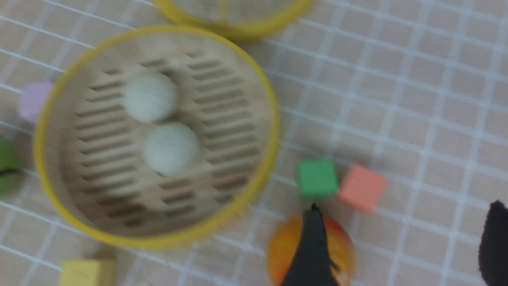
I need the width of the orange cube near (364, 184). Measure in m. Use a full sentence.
The physical width of the orange cube near (364, 184) comes out to 0.038 m.

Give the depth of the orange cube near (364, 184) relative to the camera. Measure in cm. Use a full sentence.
The camera sees the orange cube near (364, 184) at a depth of 34.6 cm.

